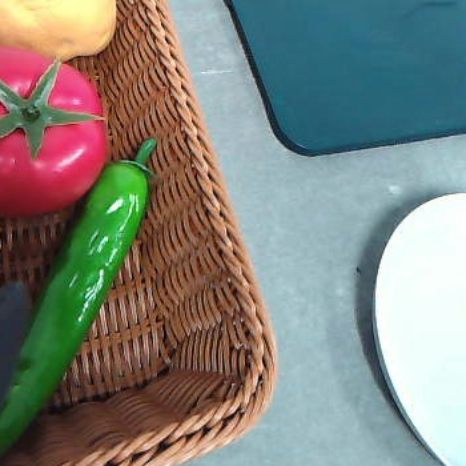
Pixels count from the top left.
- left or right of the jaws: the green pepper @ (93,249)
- Left
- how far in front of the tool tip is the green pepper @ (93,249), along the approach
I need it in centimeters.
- 15.0 centimeters
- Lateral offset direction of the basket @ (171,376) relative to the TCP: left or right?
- Left
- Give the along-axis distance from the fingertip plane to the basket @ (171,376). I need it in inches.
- 5.4 inches
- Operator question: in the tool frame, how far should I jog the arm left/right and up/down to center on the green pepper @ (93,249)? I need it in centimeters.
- 7.8 centimeters left and 7.6 centimeters down
